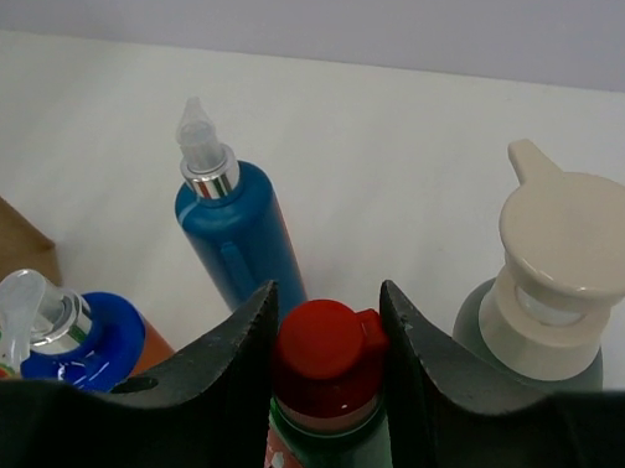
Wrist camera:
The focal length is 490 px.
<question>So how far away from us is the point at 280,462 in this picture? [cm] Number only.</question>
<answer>13.9</answer>
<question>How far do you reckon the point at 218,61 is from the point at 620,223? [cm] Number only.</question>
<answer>55.0</answer>
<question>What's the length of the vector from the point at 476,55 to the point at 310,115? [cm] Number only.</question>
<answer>18.5</answer>
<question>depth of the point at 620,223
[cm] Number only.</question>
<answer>14.0</answer>
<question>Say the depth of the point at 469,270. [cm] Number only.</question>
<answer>37.4</answer>
